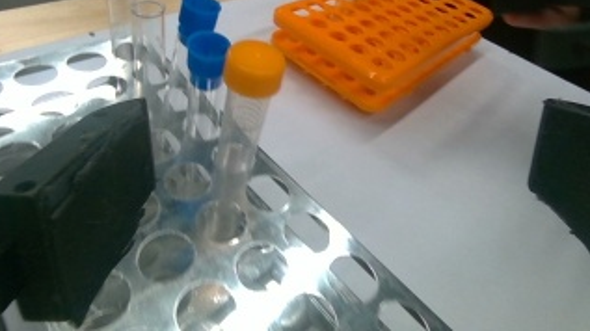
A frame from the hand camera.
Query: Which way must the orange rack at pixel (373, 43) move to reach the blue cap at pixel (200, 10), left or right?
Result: left
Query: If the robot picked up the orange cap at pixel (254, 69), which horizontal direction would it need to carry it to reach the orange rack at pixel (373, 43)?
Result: right
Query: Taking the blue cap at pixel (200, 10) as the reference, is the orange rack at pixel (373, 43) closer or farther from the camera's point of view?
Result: farther
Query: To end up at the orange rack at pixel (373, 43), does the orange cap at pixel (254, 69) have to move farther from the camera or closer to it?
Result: farther
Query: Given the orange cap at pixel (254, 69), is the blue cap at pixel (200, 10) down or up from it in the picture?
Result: up
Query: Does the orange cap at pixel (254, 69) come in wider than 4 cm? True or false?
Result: false
